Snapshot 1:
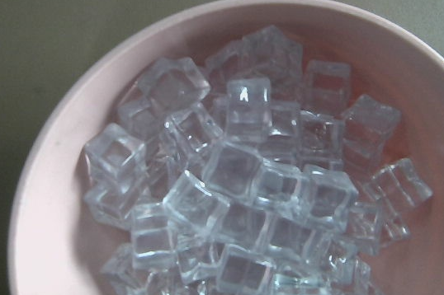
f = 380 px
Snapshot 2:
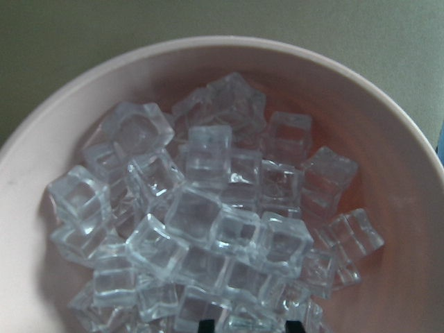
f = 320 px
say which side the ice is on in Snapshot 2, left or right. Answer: left
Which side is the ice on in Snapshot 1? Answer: right
